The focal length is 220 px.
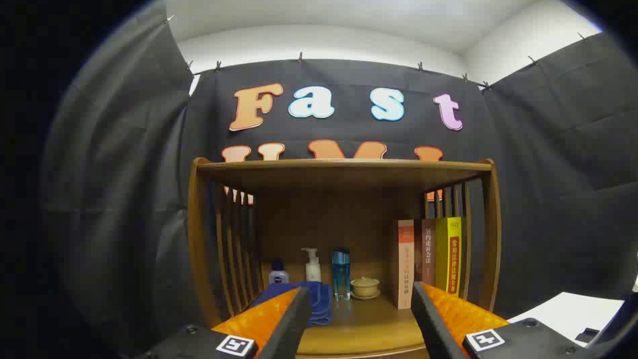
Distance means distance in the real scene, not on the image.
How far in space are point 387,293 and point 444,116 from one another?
1.080 m

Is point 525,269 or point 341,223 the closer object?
point 341,223

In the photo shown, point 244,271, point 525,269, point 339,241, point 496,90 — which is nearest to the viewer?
point 244,271

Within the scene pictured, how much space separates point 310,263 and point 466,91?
1.503 meters

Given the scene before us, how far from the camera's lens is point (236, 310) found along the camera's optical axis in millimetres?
388

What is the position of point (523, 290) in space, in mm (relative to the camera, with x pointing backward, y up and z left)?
(-674, -714, -1157)

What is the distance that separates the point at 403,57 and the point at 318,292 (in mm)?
1885

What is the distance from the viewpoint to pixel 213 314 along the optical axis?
0.287 meters

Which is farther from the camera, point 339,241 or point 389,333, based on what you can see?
point 339,241

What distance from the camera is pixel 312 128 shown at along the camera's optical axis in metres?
0.999

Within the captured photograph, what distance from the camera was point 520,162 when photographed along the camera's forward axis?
2.980 feet

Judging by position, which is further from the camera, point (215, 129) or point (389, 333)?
point (215, 129)

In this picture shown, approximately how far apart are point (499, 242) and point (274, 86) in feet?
3.940

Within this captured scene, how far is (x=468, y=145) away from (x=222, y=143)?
1.270 meters

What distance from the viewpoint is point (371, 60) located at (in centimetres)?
123.4

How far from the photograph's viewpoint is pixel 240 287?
0.450 m

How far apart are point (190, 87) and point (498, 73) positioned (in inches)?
89.30

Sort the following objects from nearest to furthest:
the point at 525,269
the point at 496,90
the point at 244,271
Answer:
the point at 244,271 → the point at 525,269 → the point at 496,90

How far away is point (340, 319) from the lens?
410mm

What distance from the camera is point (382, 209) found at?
0.658 meters

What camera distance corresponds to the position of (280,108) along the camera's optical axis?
1.030 metres

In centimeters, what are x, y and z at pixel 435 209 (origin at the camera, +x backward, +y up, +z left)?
(-55.7, -9.2, -32.9)

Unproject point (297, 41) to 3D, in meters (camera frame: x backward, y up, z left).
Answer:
(-1.445, 1.295, 0.237)
